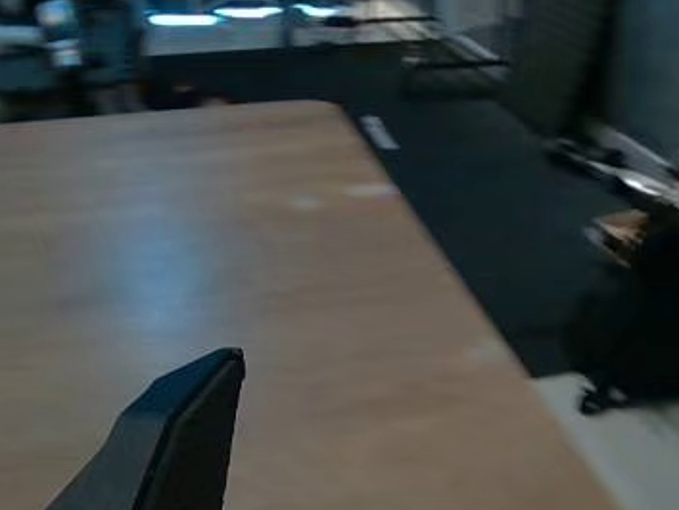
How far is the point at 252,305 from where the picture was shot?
374mm

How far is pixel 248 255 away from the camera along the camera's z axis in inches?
16.53

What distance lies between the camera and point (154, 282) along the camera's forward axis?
1.304 ft

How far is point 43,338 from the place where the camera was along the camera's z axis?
0.353m

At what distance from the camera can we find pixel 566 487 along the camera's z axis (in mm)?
255

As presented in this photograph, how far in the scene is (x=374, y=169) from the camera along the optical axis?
1.735 feet

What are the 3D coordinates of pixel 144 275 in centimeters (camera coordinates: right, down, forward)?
(-9.6, 1.1, 40.4)

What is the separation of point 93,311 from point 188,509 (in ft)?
0.993

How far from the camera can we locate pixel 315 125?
62.3 centimetres

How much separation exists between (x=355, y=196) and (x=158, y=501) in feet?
1.361

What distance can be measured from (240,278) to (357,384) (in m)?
0.107

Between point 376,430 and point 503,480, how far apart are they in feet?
0.167

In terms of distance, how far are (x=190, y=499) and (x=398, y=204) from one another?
396 mm

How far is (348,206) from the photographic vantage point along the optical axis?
475mm

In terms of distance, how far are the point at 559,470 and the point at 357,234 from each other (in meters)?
0.205

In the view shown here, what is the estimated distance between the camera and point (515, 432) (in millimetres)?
282

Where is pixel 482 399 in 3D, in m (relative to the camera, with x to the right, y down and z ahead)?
(0.055, 0.056, 0.302)

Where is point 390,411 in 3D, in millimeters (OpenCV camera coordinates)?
(19, 60, 299)
